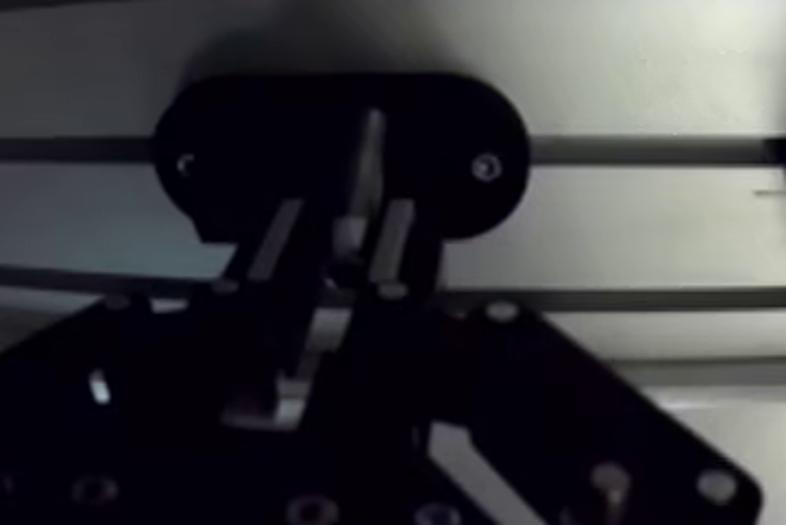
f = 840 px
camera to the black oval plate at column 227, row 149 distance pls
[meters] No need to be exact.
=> The camera is 0.21 meters from the black oval plate at column 227, row 149.
